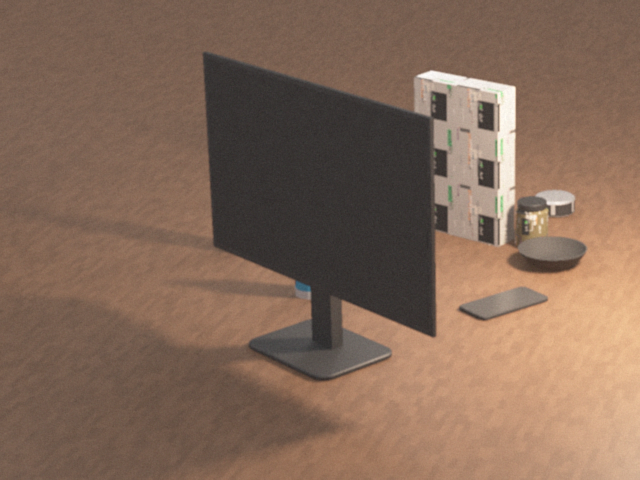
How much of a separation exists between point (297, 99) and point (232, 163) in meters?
0.248

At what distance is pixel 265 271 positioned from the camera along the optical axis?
3.642 meters

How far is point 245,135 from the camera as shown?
327.7 centimetres

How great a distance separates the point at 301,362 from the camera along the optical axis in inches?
126.05

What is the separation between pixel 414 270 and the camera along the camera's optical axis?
3.003 m

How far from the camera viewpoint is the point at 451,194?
3770 mm

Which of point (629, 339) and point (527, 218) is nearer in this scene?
point (629, 339)

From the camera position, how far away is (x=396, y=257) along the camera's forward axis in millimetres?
3031

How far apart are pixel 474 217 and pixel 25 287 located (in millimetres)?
896

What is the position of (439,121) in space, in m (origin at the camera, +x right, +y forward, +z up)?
(0.238, 3.737, 0.236)

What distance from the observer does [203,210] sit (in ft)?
13.106

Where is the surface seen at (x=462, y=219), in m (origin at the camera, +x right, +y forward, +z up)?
(0.286, 3.769, 0.041)

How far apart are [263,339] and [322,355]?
0.426 ft

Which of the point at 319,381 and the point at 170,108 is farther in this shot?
the point at 170,108

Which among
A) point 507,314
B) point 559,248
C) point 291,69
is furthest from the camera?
point 291,69

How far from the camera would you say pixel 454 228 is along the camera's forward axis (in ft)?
12.434

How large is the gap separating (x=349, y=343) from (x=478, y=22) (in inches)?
94.74
